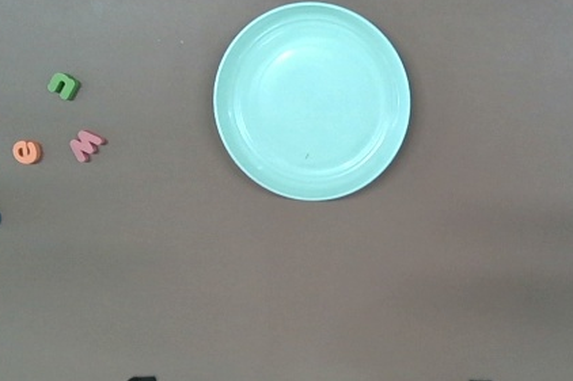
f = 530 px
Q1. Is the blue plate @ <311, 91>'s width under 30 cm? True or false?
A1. True.

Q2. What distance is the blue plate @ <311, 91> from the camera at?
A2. Around 0.548 m.

